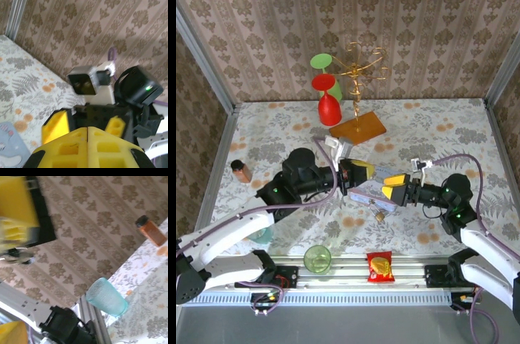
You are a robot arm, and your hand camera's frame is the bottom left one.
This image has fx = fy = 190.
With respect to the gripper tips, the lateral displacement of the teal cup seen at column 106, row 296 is 26 mm to the right.
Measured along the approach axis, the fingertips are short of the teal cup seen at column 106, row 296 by 336 mm.
